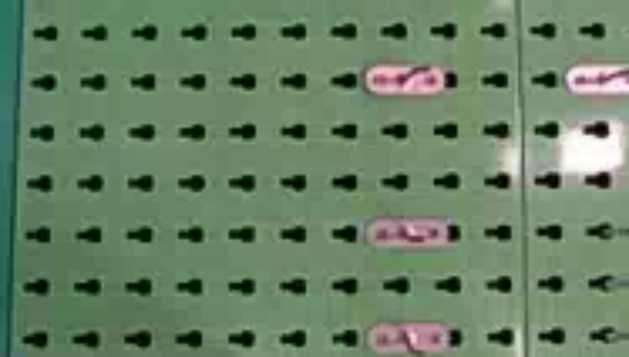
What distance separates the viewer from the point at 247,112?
0.72 meters

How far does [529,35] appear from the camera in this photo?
0.70 metres

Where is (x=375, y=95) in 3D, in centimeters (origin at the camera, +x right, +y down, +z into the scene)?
(6.1, -8.2, 71.3)

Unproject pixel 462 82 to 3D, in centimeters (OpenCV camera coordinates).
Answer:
(14.7, -9.5, 70.8)

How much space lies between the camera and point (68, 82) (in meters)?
0.73

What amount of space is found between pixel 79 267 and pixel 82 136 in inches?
5.07

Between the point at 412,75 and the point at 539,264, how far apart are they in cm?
22.2

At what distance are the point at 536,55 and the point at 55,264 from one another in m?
0.51

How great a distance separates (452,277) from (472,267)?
0.04 meters

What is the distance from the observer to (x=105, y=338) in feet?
2.38

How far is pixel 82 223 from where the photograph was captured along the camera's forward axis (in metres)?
0.73

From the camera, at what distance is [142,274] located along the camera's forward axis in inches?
28.52

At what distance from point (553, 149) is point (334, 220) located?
8.89 inches

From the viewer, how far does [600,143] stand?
70.0 centimetres

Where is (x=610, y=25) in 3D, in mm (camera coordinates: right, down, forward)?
(297, -153, 699)

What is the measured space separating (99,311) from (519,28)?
496mm

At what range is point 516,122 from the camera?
2.311 feet

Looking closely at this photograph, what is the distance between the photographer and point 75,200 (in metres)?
0.73
